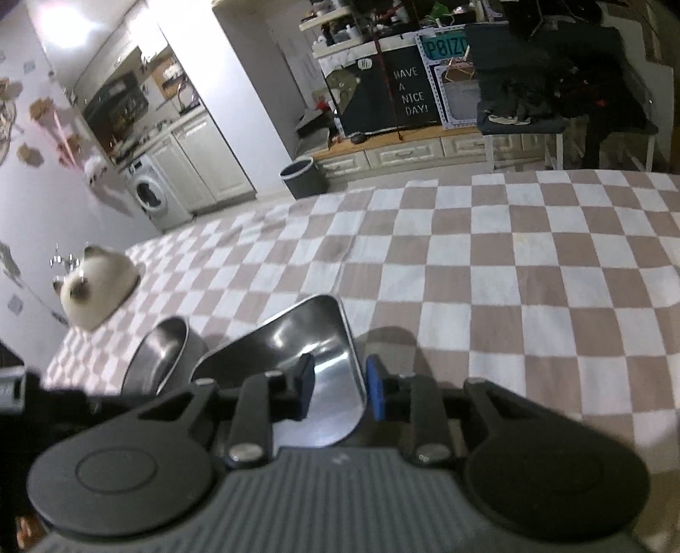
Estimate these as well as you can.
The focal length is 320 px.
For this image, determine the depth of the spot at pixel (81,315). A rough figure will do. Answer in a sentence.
From where the picture was taken, the spot at pixel (81,315) is about 0.4 meters away.

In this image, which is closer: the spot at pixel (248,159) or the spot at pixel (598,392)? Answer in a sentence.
Checking the spot at pixel (248,159) against the spot at pixel (598,392), the one with less depth is the spot at pixel (598,392).

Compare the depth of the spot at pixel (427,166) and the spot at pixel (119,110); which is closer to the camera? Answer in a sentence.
The nearer to the camera, of the spot at pixel (427,166) and the spot at pixel (119,110), is the spot at pixel (427,166).

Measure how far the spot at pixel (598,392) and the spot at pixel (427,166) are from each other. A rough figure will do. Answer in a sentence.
The vector from the spot at pixel (598,392) to the spot at pixel (427,166) has a length of 1.8 meters.

